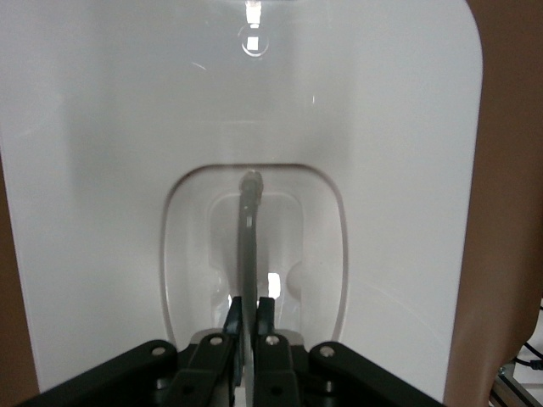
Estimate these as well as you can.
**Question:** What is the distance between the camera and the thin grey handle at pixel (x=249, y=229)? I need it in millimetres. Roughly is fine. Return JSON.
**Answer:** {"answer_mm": 198}

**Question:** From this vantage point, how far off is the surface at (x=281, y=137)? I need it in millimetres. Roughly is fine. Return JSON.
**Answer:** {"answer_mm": 238}

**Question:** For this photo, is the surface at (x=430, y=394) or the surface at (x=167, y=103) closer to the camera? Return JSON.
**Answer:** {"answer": "surface at (x=167, y=103)"}

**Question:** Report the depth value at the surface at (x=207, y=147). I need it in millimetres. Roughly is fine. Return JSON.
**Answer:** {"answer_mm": 235}

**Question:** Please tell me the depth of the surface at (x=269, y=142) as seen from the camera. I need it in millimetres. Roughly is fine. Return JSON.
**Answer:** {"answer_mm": 238}

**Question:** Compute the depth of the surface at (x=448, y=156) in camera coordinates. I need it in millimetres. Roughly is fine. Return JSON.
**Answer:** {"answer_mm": 244}

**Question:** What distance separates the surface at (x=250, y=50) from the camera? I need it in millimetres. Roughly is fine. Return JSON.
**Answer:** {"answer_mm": 217}

